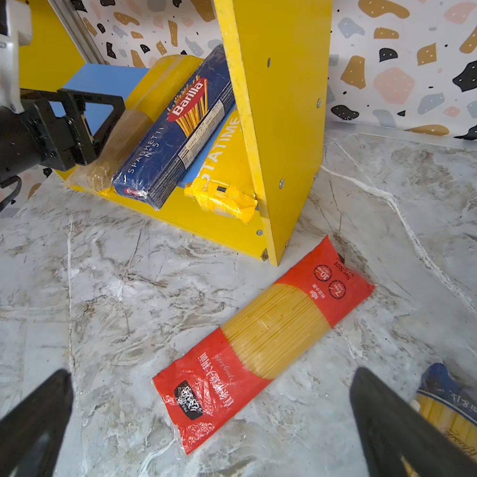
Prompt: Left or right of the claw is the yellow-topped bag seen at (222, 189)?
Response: Right.

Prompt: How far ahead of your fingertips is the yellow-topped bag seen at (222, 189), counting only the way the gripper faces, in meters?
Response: About 0.210 m.

